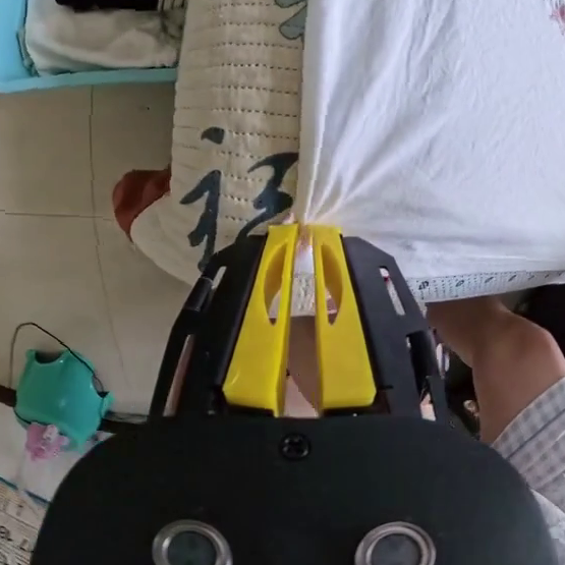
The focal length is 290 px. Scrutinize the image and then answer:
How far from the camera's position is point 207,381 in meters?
0.07

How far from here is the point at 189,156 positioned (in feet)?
0.49

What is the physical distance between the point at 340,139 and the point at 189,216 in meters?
0.10

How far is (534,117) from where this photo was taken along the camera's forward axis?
122 millimetres

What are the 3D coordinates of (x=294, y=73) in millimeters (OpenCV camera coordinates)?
(5, -97, 110)

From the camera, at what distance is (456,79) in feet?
0.36

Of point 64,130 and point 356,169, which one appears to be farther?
point 64,130

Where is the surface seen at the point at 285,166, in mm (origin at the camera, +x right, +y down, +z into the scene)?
(1, -57, 135)

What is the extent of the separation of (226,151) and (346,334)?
0.11 m

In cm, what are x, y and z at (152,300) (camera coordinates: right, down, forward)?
(-32.2, 5.5, 67.8)

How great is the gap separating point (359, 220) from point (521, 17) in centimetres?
18.2

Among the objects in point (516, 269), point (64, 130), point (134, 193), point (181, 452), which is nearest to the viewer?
point (181, 452)

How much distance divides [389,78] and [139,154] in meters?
0.52

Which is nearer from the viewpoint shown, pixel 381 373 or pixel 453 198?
pixel 381 373

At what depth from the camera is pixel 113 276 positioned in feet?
2.03

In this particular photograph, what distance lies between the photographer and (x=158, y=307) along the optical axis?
69.3cm

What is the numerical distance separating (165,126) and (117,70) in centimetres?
26.3

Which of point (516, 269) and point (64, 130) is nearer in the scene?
point (516, 269)

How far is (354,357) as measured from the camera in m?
0.07

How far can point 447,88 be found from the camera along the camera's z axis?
0.364ft

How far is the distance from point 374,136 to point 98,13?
0.37 metres

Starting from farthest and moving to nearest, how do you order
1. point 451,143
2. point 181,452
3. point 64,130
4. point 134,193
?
point 64,130, point 134,193, point 451,143, point 181,452

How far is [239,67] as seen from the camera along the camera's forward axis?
0.11 meters
